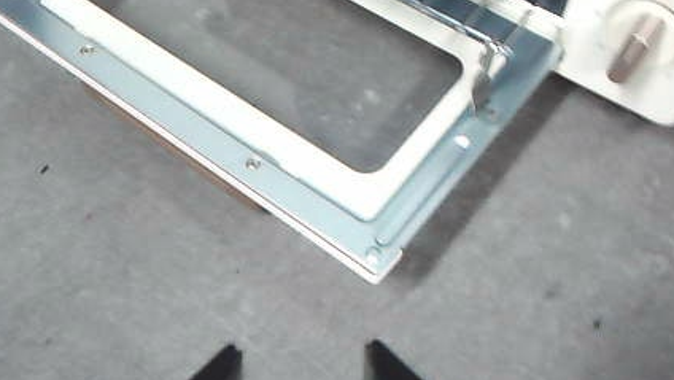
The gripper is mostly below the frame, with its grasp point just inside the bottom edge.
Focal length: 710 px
- Does the oven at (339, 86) sit on the left-hand side of the gripper in this picture?
A. No B. Yes
- A. No
- How much approach distance remains between the fingertips and the oven?
A. 0.634m B. 0.309m C. 0.443m D. 0.909m
- B. 0.309m
